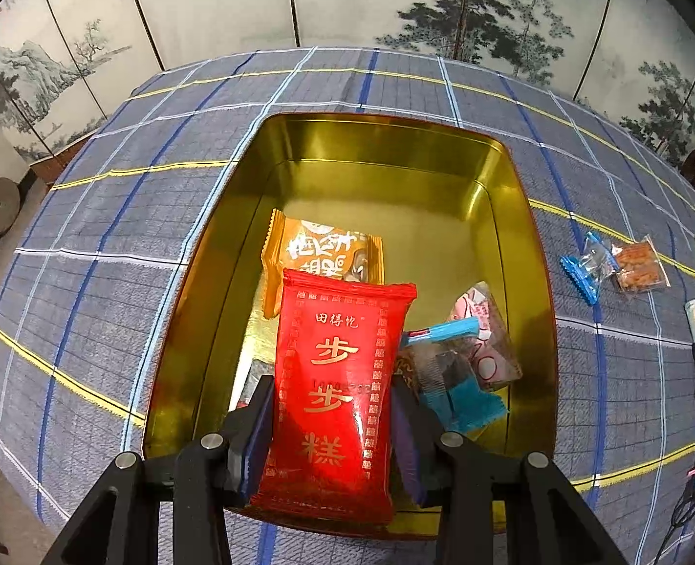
1. Pick the nearer of pixel (502, 164) and pixel (130, 386).
pixel (130, 386)
2. Pick the nearer of pixel (508, 315) and pixel (520, 104).
pixel (508, 315)
3. Pick the nearer of pixel (116, 173) and pixel (341, 407).
pixel (341, 407)
4. the depth at pixel (268, 503) (inches)?
3.5
5. Pixel (130, 386) and pixel (508, 315): distance (inches)?
9.7
